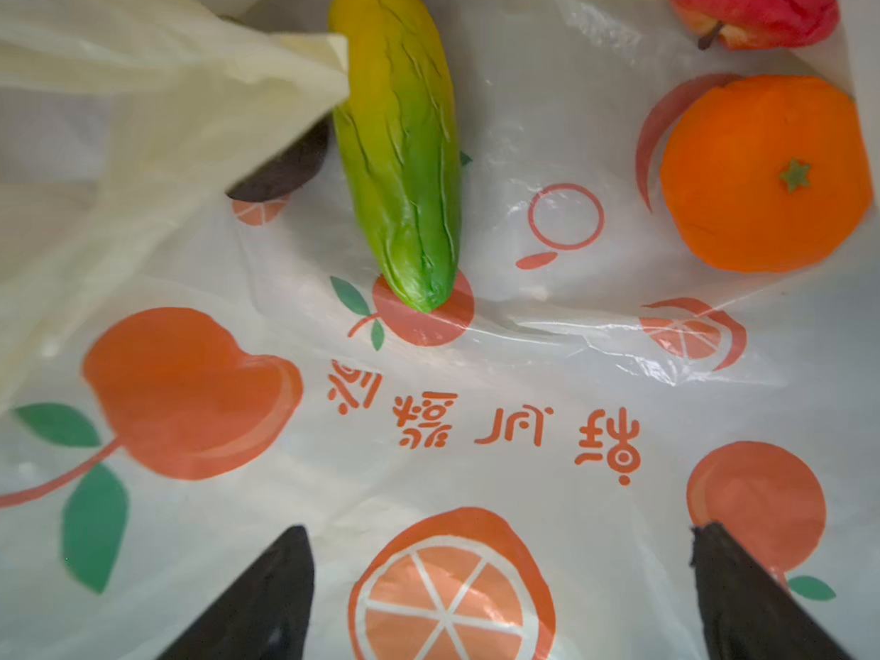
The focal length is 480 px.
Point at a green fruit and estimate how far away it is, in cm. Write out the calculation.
Pixel: (398, 115)
Edges: (339, 147), (457, 134)
Size in pixels = sqrt((457 - 339)^2 + (147 - 134)^2) = 119 px
True size ≈ 4.3 cm
Depth = focal length * true size / size in pixels = 480 * 4.3 / 119 = 17.3 cm
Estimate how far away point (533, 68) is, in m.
0.21
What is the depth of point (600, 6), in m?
0.20
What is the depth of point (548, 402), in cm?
22.1
